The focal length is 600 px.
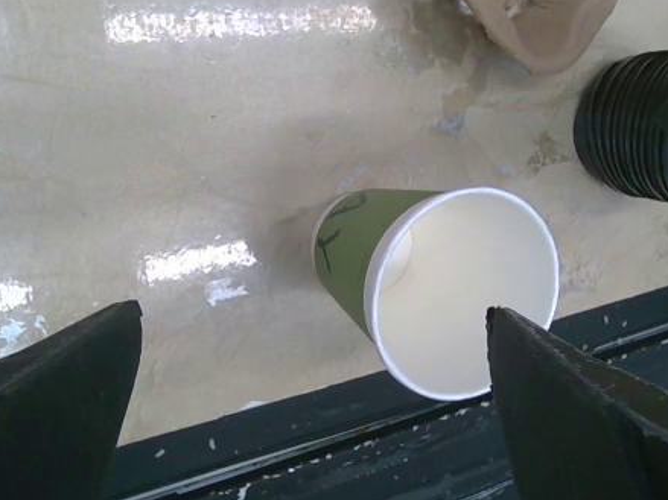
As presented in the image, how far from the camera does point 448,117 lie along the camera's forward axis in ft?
1.121

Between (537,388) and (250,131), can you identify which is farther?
(250,131)

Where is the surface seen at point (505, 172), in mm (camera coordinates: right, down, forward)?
(107, -48, 364)

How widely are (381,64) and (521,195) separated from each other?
0.126 m

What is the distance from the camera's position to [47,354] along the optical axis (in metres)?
0.107

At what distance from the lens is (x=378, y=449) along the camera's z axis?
0.367 metres

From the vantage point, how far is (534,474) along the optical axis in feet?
0.372

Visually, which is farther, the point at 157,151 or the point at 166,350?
the point at 166,350

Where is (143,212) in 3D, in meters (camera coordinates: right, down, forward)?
(-0.093, -0.019, 0.290)

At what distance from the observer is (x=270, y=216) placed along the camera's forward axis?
314 mm

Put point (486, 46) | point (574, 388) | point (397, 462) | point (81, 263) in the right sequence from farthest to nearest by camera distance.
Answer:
point (397, 462) > point (486, 46) > point (81, 263) > point (574, 388)

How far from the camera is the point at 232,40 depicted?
289 mm

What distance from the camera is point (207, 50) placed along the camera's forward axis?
0.285 m

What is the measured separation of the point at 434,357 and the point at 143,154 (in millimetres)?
167

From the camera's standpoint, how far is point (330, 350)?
34.4 centimetres

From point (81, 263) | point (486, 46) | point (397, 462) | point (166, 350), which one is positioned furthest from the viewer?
point (397, 462)

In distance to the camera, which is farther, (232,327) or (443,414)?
(443,414)

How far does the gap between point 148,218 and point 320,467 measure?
6.97 inches

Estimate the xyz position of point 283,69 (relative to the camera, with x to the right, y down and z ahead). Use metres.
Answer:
(-0.026, -0.093, 0.301)

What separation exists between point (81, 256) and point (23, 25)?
0.350 ft

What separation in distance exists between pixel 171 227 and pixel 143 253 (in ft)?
0.060

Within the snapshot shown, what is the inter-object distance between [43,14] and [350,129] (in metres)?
0.157

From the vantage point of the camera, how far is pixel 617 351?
43.3 cm
